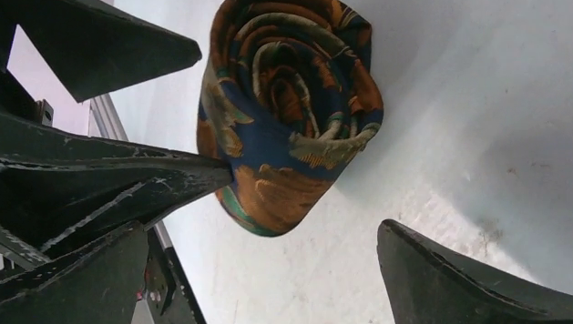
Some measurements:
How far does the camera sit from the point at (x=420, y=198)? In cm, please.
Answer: 17.0 centimeters, roughly.
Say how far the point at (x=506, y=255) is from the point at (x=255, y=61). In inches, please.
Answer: Straight line: 4.8 inches.
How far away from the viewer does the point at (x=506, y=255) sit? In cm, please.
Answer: That's 14.4 centimeters.
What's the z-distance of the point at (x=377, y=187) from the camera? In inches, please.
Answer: 7.4 inches, roughly.
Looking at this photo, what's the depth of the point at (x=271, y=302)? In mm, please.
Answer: That's 268 millimeters.
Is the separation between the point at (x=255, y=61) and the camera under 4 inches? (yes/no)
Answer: no
